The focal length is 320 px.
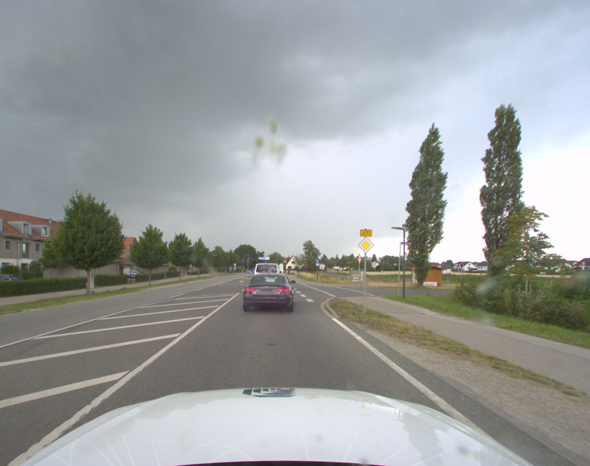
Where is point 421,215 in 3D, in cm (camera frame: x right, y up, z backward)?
(1180, 147, -3210)

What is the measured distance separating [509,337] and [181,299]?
13.3 metres

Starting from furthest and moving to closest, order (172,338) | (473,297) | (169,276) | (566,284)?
(169,276), (566,284), (473,297), (172,338)

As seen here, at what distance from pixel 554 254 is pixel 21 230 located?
57.8 metres

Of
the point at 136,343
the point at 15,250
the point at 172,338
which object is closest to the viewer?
the point at 136,343

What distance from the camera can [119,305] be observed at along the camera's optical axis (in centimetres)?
1334

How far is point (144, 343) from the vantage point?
6179 millimetres

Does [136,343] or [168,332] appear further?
[168,332]

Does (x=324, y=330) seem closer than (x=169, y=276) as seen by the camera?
Yes

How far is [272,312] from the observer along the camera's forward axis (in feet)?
35.5

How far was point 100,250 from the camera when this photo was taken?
21.8 metres

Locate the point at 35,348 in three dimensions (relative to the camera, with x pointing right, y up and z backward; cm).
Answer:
(-518, -225, -569)

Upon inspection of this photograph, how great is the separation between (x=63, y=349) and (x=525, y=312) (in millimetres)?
16712

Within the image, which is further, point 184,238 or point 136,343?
point 184,238

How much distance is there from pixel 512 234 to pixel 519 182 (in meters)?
16.9

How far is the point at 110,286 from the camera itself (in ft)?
112

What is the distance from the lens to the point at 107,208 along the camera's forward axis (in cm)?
2328

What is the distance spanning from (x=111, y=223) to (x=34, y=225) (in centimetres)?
3401

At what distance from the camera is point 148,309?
11785mm

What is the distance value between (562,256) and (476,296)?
3955 millimetres

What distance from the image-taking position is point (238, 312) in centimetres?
1087

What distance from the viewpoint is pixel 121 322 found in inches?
340

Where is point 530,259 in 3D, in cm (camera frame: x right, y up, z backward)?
(1094, -134, -1616)
